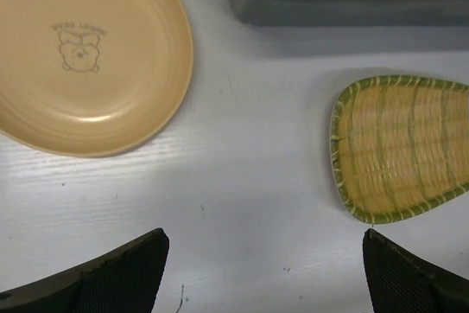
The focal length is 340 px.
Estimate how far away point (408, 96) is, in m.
0.404
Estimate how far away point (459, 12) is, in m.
0.383
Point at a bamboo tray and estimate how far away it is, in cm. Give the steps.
Position in the image: (402, 149)
Opposite edges: (398, 75), (408, 217)
Span in the image = √((408 − 398)² + (217 − 75)²) = 142 px
Real span ≈ 16.5 cm
Distance = focal length × real span / span in the image = 340 × 16.5 / 142 = 39.5 cm
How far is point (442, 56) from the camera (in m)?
0.441
